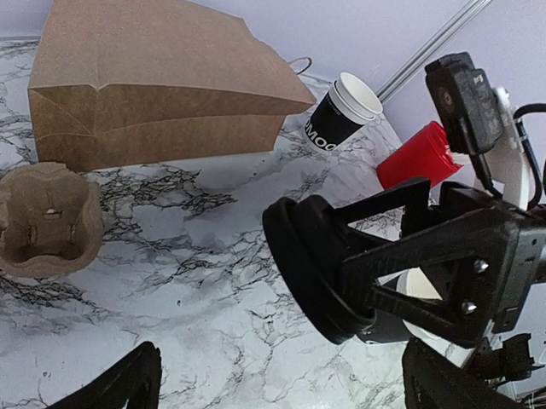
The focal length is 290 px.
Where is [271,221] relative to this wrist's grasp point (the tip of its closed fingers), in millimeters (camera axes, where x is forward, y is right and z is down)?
(41, -4, -48)

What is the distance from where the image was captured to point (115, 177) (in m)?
0.277

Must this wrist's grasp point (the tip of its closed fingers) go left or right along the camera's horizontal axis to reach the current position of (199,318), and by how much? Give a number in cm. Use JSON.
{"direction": "left", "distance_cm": 7.7}

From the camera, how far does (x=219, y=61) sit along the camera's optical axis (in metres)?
0.276

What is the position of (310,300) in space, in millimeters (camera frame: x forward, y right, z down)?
(123, 14, 40)

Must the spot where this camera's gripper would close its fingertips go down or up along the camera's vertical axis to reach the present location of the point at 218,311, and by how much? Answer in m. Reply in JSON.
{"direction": "down", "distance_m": 0.047}

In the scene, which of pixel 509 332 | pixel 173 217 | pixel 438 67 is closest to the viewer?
pixel 438 67

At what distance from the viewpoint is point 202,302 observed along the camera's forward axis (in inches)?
10.46

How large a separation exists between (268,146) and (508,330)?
14.39 inches

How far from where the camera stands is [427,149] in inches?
18.18

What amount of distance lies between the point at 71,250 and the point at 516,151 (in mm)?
338

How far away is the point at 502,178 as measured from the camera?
0.421 ft

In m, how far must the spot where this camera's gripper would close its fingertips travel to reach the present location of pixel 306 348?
0.229

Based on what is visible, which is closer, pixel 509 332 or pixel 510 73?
pixel 510 73

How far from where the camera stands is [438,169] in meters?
0.464

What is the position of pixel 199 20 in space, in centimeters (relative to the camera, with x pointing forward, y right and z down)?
(31.3, -10.4, -24.8)

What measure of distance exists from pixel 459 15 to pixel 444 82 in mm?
769

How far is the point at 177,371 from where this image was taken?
0.218m

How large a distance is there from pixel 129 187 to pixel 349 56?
61.6 cm

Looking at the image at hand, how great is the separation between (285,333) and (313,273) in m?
0.204

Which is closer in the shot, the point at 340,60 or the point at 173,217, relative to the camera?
the point at 173,217

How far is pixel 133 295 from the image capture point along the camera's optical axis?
23.3cm

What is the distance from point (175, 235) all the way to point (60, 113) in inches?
6.49

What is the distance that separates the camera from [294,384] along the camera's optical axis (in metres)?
0.266

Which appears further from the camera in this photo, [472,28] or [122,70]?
[472,28]

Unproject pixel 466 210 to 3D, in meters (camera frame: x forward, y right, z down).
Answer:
(0.135, 0.103, 0.001)

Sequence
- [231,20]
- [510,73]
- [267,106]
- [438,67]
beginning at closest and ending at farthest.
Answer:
[438,67]
[267,106]
[231,20]
[510,73]
